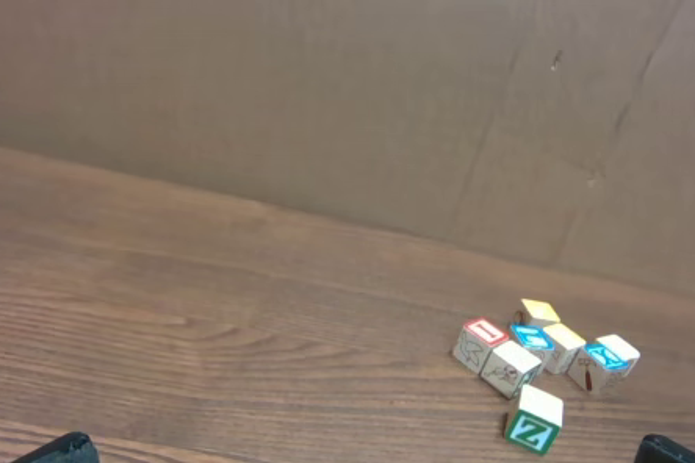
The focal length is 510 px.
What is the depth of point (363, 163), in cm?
59.6
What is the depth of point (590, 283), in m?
0.640
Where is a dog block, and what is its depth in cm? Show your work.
Pixel: (482, 335)
Edge pixels: (460, 361), (492, 325)
Size in the image = √((492 − 460)² + (361 − 325)²) = 48 px
Actual size ≈ 4.0 cm
Distance = focal length × actual size ÷ size in the image = 510 × 4.0 ÷ 48 = 42.5 cm
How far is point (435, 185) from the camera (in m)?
0.609
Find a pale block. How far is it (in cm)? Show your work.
Pixel: (509, 369)
Edge pixels: (495, 388), (525, 349)
Size in the image = √((525 − 495)² + (388 − 349)²) = 49 px
Actual size ≈ 4.0 cm
Distance = focal length × actual size ÷ size in the image = 510 × 4.0 ÷ 49 = 41.6 cm
